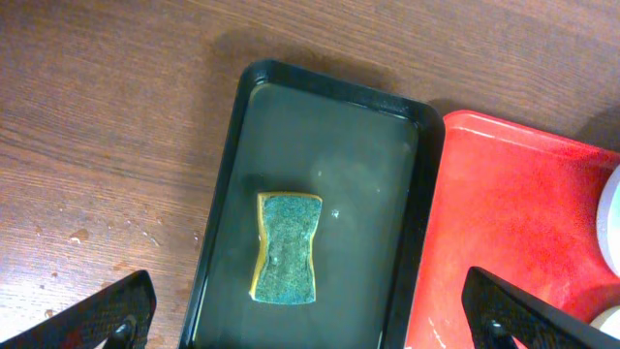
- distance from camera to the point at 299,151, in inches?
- around 11.8 in
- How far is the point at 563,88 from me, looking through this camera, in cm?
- around 36.6 cm
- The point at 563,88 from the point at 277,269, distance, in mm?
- around 386 mm
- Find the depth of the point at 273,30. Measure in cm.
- around 30.5 cm
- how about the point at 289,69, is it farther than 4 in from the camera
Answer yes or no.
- yes
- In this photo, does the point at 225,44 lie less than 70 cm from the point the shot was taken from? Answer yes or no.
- yes
